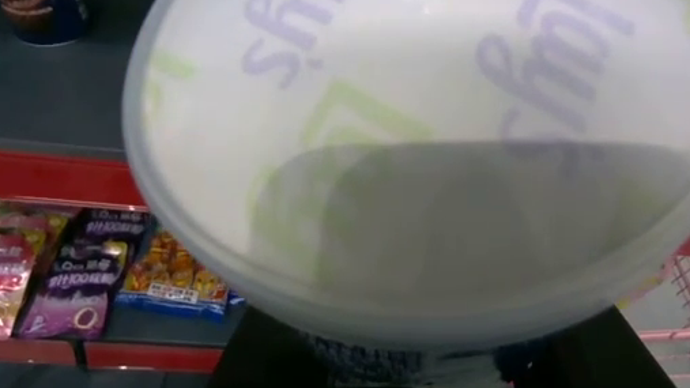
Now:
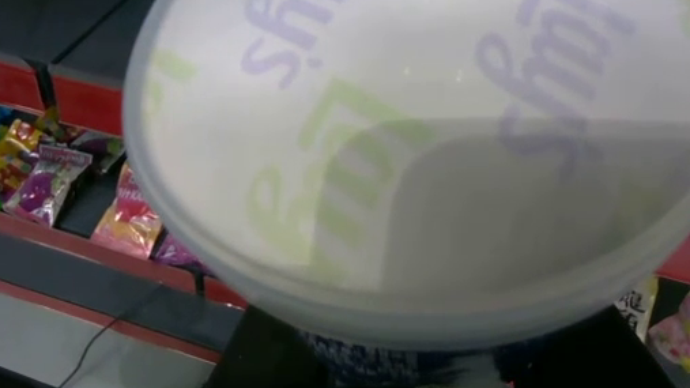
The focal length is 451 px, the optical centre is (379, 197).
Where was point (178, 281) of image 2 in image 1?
[55, 354]
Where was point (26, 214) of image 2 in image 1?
out of view
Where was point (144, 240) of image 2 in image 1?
[2, 317]
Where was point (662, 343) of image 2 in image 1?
hidden
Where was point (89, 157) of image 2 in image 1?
out of view
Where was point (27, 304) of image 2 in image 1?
out of view
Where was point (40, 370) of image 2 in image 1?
out of view
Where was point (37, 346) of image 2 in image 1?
out of view
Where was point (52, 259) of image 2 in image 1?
out of view
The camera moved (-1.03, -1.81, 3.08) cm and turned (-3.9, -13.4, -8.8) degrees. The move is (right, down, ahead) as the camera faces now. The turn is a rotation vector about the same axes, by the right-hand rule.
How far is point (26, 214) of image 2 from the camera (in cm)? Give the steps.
Match in image 1: out of view, so can't triangulate
Depth by eye ≈ 74.1 cm
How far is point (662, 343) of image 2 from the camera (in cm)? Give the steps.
Match in image 1: hidden, so can't triangulate
Depth by eye ≈ 65.9 cm
